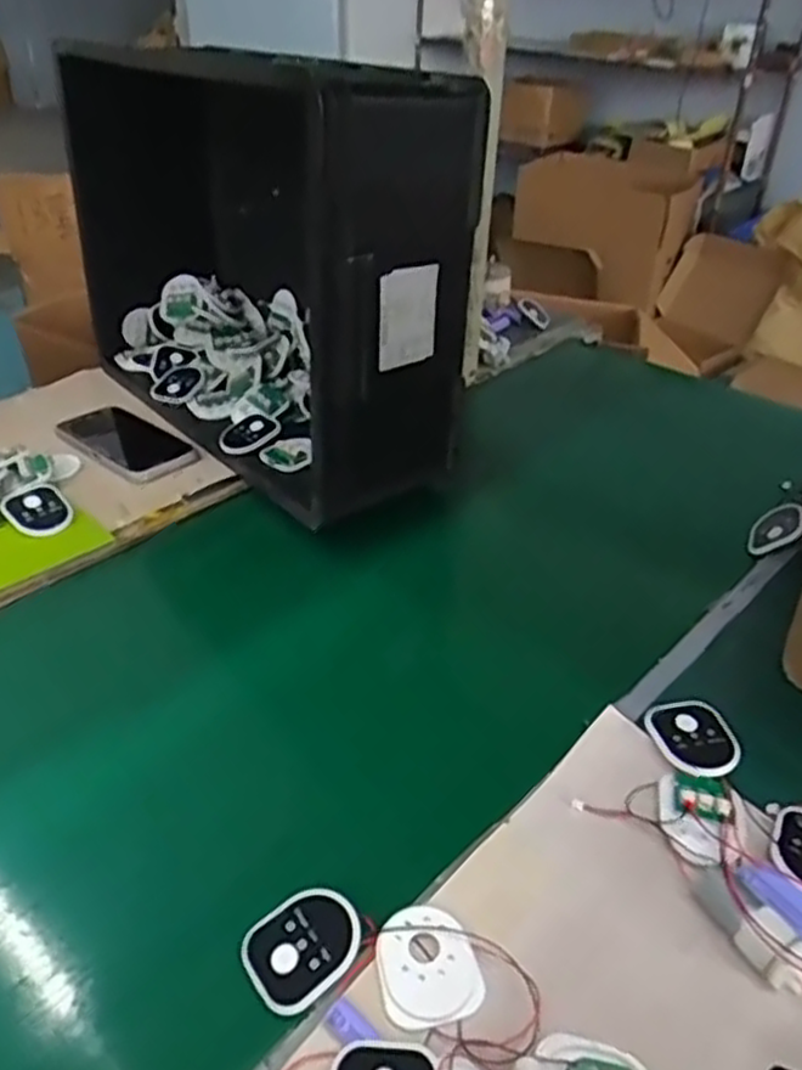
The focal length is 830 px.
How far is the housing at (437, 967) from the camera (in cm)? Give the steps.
Opposite edges: (425, 905), (425, 1030)
True size ≈ 6.2 cm
Size in the image = 1030 − 905 = 125 px
Distance from the camera = focal length × true size ÷ size in the image = 830 × 6.2 ÷ 125 = 41.2 cm
